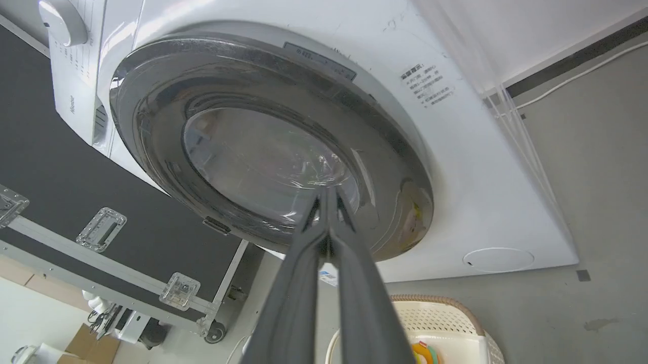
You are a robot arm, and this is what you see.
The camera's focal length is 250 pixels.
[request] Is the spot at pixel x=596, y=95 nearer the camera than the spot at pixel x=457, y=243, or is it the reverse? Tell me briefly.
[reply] Should be the spot at pixel x=457, y=243.
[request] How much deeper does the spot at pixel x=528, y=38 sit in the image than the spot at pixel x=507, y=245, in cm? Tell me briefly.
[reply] 21.5 cm.
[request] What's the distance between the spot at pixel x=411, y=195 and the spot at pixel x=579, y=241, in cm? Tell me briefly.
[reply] Roughly 42.5 cm in a straight line.
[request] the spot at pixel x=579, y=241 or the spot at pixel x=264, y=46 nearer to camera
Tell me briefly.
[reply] Closer: the spot at pixel x=264, y=46
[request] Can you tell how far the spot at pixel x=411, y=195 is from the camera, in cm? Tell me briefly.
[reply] Around 28.5 cm.
